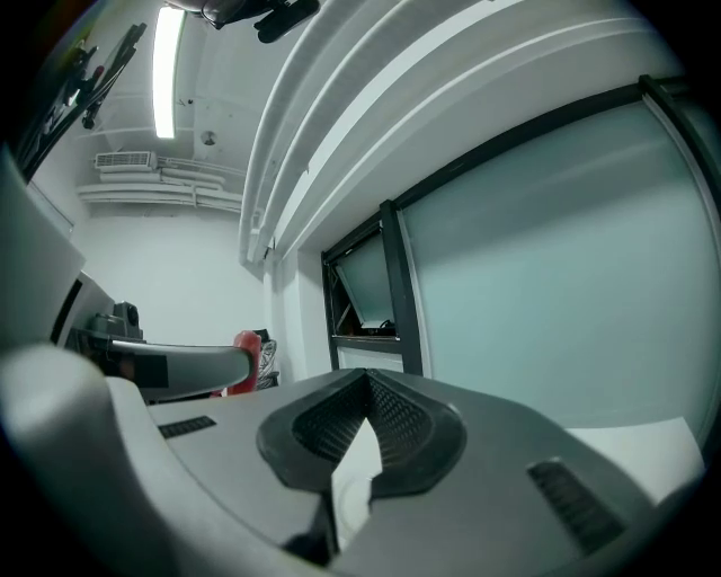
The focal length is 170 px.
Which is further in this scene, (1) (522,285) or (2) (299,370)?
(2) (299,370)

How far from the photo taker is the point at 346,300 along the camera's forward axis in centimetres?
174.2

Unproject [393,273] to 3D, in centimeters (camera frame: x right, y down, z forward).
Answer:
(16.9, -8.1, 95.7)

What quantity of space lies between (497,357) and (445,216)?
72.3cm

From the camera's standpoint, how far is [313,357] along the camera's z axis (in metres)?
1.459

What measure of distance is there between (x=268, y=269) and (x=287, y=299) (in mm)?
482

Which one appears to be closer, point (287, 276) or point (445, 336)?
point (445, 336)

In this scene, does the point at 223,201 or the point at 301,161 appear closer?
the point at 301,161

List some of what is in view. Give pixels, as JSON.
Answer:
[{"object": "meat", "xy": [247, 338]}]

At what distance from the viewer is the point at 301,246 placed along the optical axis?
58.60 inches

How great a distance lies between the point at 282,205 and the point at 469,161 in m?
1.225

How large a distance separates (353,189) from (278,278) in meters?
1.595

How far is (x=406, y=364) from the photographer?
0.881 meters

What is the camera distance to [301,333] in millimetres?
1441

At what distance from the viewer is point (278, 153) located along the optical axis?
172.3 centimetres

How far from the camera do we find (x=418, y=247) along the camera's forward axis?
94.0 cm

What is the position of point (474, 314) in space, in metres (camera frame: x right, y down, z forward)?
(0.507, 0.126, 0.695)

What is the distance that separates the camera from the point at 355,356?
141.3 cm
